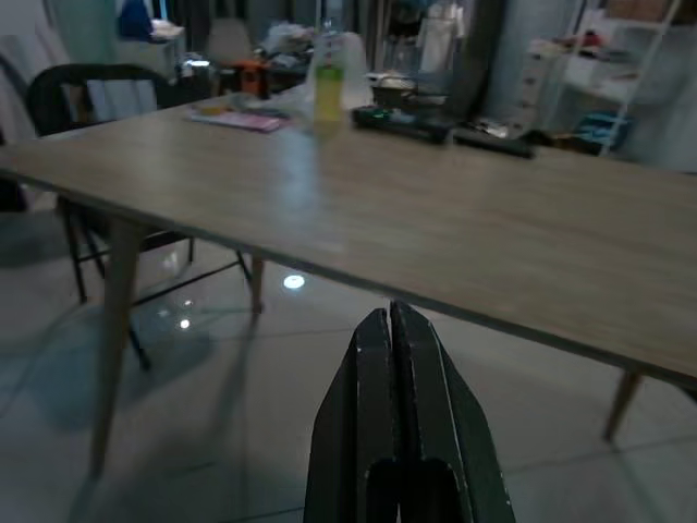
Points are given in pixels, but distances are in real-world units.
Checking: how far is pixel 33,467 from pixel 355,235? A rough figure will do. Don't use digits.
eight hundred thirty-five millimetres
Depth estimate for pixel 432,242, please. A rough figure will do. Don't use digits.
four hundred thirty-five millimetres
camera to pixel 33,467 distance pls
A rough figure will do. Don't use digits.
eight hundred thirty-eight millimetres
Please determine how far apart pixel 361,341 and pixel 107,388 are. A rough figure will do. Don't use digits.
eight hundred millimetres
